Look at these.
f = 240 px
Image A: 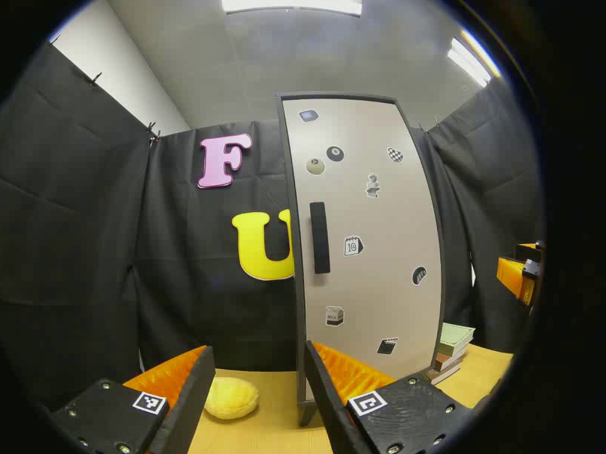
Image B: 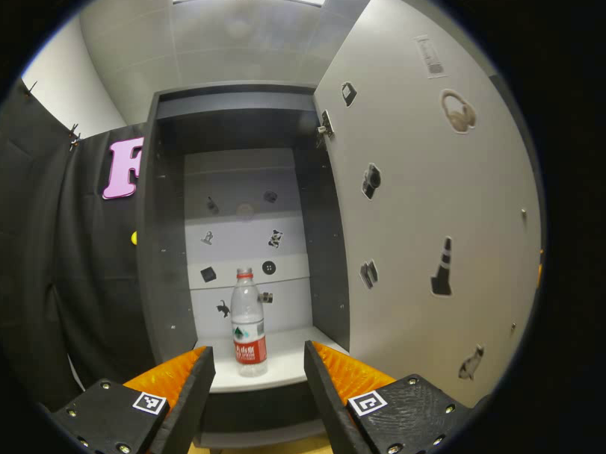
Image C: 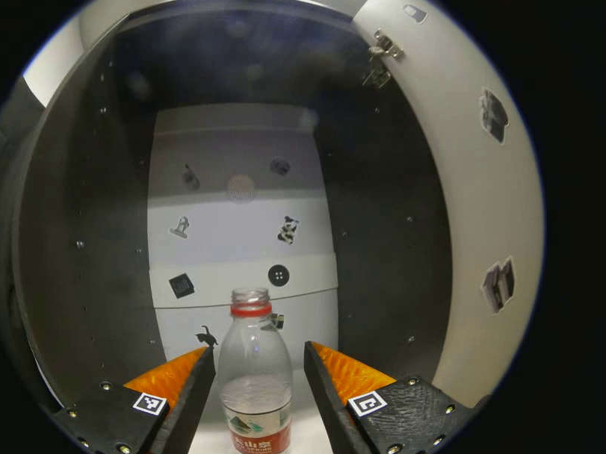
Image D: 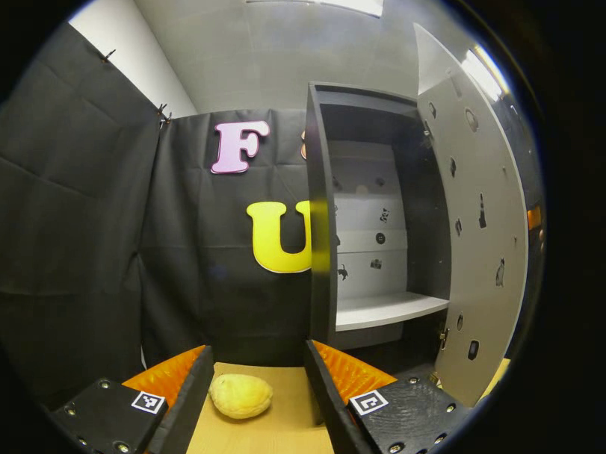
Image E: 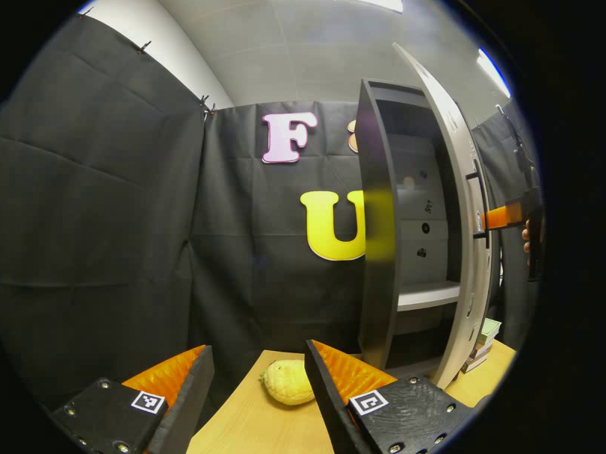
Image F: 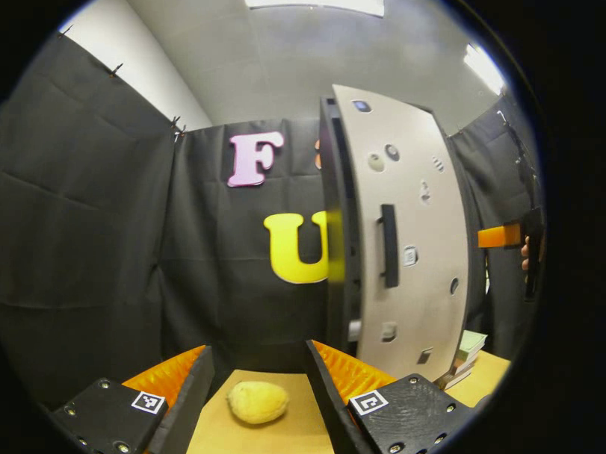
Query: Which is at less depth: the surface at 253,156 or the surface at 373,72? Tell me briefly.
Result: The surface at 253,156 is closer.
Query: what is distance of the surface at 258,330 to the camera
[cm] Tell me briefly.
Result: Its depth is about 88.9 centimetres.
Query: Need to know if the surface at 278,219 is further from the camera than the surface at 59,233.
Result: Yes
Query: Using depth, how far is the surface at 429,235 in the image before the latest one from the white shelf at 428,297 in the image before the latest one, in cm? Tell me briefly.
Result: Roughly 34.5 centimetres in a straight line.
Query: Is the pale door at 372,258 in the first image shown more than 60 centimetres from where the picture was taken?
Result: No
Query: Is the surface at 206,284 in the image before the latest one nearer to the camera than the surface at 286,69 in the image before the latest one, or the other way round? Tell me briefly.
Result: The surface at 206,284 in the image before the latest one is closer.
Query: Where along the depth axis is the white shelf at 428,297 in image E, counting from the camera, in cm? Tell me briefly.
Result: 52.3 centimetres.
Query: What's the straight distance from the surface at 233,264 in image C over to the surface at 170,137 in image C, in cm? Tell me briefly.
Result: They're about 33.0 centimetres apart.
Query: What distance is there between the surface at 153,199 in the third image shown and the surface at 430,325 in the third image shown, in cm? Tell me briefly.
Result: roughly 48.9 centimetres
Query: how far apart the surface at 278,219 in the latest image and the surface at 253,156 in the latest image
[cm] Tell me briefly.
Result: That's roughly 40.5 centimetres.
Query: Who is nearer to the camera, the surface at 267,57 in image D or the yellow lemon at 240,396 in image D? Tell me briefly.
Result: Pretty sure it's the yellow lemon at 240,396 in image D.
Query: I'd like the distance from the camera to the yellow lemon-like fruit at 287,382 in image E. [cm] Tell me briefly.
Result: It's roughly 50.9 centimetres from the lens.
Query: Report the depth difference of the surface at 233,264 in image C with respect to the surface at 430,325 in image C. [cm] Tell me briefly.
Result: It's 22.0 centimetres deeper.
